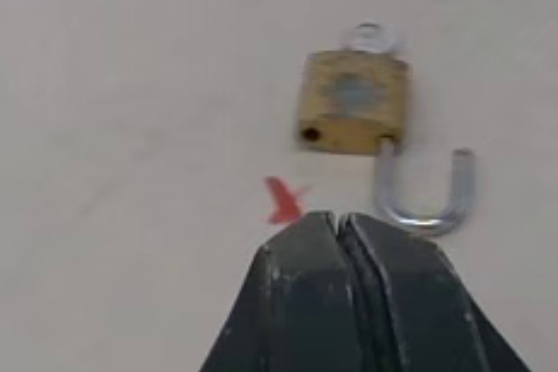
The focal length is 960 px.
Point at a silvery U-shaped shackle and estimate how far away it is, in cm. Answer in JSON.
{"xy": [443, 218], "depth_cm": 18.8}
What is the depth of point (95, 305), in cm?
18.3
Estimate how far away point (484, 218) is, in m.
0.187
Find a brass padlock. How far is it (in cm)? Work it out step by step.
Location: (351, 109)
Endpoints: (303, 89), (407, 89)
Size in pixels = 407 - 303 = 104 px
Physical size ≈ 2.2 cm
Distance = focal length × physical size / size in pixels = 960 × 2.2 / 104 = 20.3 cm
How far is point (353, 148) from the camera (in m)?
0.203
